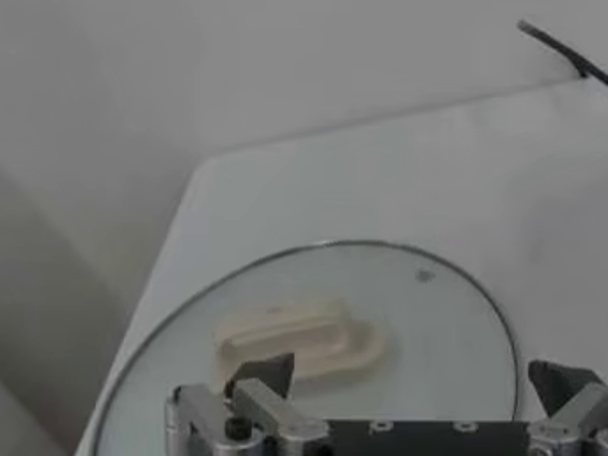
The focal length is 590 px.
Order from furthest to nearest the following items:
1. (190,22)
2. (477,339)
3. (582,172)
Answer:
(190,22)
(582,172)
(477,339)

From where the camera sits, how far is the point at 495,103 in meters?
0.623

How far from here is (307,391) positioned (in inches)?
14.98

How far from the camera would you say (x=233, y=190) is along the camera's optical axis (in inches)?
24.33

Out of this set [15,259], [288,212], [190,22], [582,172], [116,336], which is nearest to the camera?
[582,172]

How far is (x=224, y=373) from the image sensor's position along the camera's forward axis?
37.3 centimetres

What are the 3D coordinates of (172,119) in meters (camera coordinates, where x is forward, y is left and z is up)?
(0.676, 0.143, 0.121)

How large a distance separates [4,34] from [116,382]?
399mm

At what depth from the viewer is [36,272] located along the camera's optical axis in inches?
31.94

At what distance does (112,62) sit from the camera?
64.2 centimetres

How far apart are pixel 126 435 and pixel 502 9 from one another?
51.8 cm

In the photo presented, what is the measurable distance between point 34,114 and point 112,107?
0.281 ft

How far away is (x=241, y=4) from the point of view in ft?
1.963

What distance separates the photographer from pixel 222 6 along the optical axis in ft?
1.971

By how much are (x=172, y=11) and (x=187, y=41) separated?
0.032m

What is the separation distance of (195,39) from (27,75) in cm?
18.4

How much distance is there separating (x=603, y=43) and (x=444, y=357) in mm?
435

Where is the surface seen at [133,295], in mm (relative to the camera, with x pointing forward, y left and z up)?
(827, 226, -91)

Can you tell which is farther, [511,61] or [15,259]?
[15,259]

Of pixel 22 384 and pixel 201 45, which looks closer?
pixel 201 45

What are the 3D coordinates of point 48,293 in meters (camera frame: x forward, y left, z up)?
(0.834, 0.339, -0.088)

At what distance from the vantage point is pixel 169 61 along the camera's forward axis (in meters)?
0.637

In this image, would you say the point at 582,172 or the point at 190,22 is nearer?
the point at 582,172
